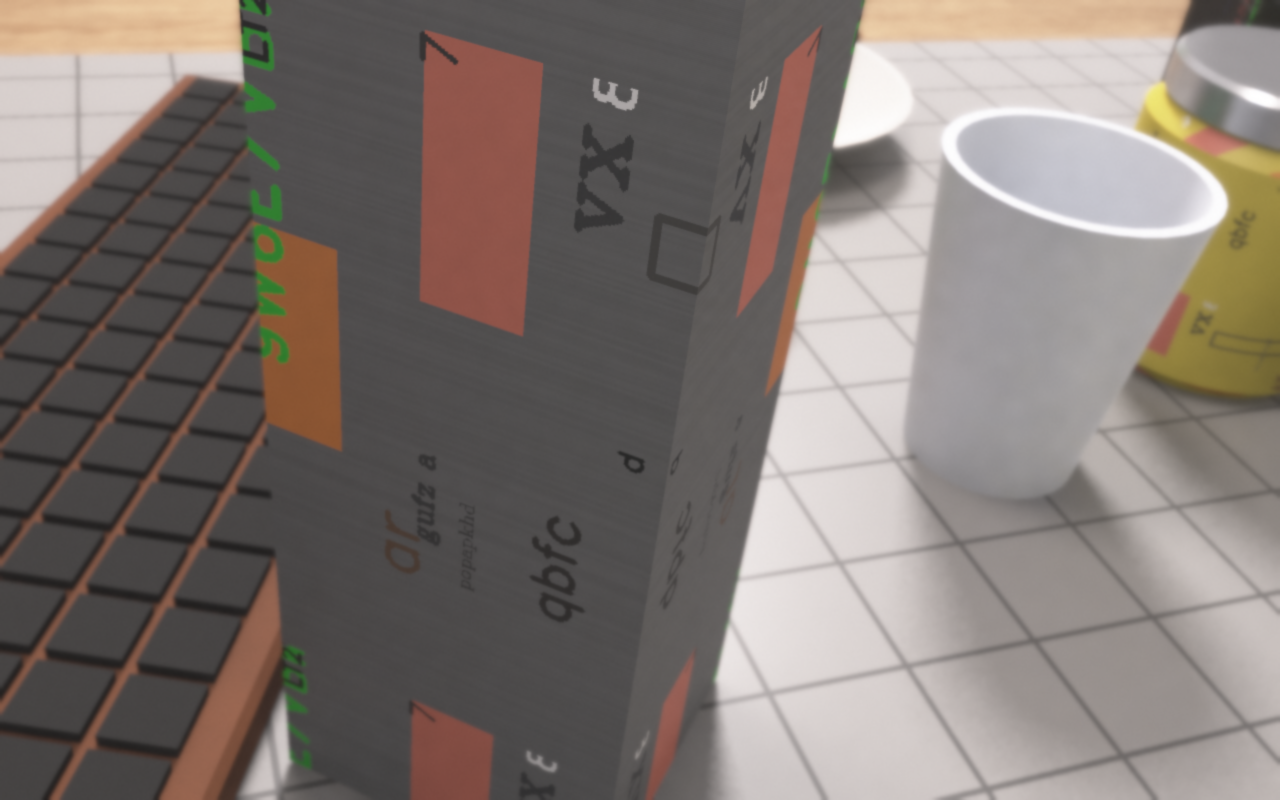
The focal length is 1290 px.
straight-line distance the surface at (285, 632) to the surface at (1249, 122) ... 30.3 cm
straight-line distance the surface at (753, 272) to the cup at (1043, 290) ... 14.9 cm
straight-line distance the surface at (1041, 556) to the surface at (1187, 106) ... 14.9 cm
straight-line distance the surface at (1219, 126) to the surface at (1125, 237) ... 10.4 cm
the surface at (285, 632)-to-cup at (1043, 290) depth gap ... 7.5 cm
